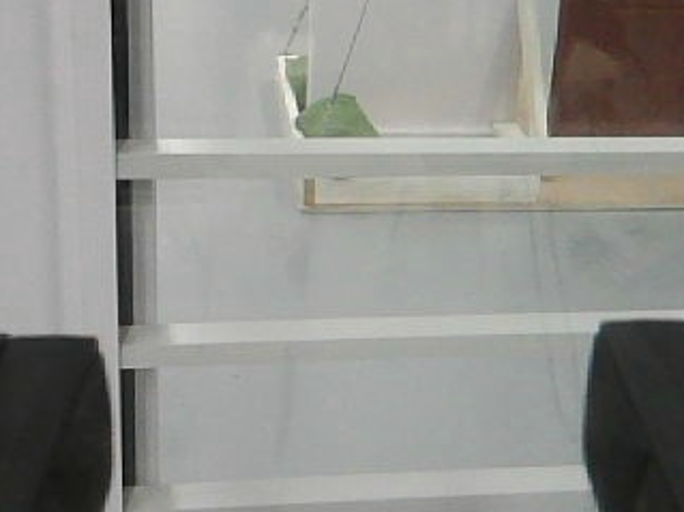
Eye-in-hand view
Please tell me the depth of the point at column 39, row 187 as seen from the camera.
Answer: 0.33 metres
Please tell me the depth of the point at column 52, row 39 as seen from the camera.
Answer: 0.32 metres
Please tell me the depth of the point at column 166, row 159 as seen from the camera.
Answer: 0.37 metres
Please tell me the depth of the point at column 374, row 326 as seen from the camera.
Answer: 0.39 metres
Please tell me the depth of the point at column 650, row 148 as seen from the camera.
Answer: 0.37 metres
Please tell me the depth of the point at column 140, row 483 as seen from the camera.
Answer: 0.41 metres
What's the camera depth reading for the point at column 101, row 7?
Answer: 0.35 metres
